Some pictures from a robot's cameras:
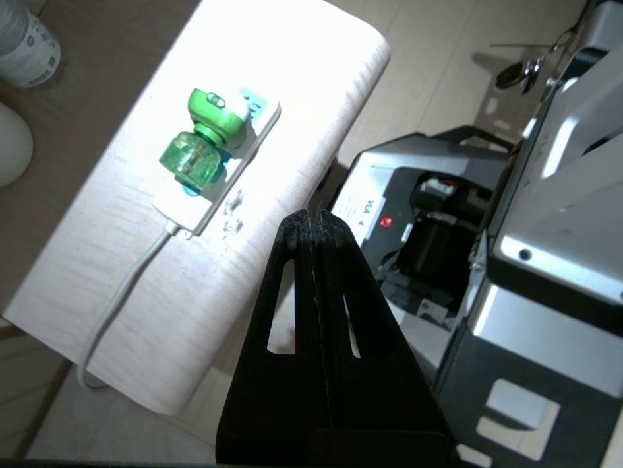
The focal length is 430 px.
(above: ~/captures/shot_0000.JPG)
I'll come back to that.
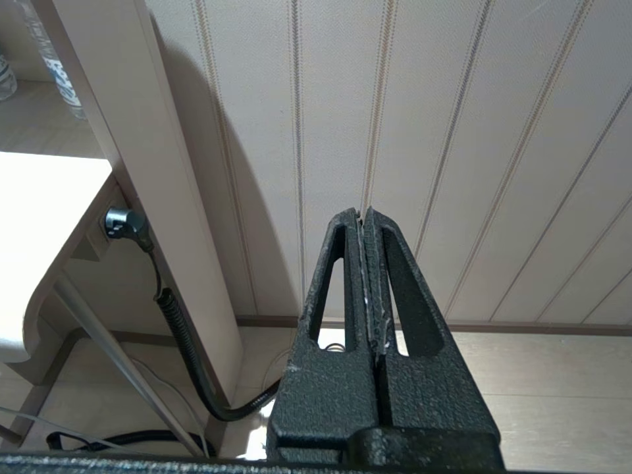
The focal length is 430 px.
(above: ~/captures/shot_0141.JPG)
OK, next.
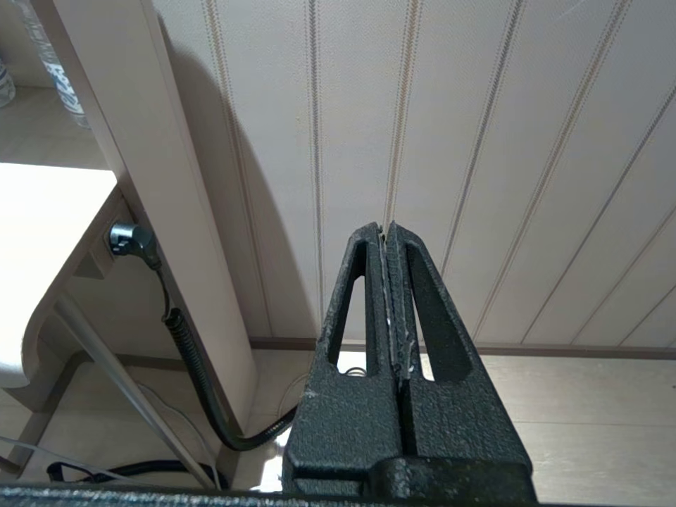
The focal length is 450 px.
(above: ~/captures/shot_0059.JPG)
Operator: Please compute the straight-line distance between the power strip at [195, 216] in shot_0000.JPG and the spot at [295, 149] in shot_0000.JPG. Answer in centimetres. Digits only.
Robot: 12.4
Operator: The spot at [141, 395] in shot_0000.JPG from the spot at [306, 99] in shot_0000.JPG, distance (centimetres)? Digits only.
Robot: 35.1
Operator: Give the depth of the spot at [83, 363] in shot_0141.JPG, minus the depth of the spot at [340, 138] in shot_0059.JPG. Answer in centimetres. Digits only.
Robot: 43.9
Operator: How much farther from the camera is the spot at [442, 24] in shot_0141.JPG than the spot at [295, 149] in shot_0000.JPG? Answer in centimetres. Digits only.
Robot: 7.4
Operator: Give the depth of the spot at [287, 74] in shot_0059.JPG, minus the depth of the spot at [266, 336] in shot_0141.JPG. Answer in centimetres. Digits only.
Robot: -54.9
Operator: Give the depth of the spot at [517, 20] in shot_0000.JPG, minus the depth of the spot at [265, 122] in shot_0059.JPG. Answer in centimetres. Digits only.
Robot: 63.6
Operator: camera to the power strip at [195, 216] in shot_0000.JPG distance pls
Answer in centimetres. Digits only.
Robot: 42.5
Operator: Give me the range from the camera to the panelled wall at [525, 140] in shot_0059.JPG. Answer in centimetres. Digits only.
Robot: 62.2
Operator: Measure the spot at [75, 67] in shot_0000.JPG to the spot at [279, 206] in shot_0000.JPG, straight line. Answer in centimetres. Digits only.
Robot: 26.8
